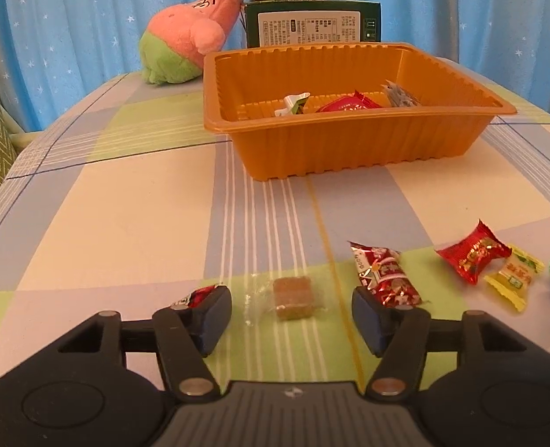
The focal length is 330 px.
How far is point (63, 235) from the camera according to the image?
0.736 feet

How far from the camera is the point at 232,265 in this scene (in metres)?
0.196

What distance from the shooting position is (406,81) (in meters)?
0.376

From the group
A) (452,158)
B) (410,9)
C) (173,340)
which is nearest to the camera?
(173,340)

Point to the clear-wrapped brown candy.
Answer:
(293, 298)

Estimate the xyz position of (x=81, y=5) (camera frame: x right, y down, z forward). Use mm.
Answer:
(-614, -664, 714)

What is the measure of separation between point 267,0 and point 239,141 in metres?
0.339

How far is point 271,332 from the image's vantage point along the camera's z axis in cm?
16.0

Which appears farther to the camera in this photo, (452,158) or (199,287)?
(452,158)

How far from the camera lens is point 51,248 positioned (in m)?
0.214

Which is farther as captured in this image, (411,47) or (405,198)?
(411,47)

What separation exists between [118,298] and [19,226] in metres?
0.157

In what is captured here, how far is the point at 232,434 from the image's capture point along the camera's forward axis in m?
0.048

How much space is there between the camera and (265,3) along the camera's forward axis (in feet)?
1.251

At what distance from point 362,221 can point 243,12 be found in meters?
0.358

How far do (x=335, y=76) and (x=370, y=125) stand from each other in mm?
188

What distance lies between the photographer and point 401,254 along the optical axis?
19.5 centimetres

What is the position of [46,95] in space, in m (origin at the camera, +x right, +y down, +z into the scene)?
(-0.870, -0.468, 0.946)
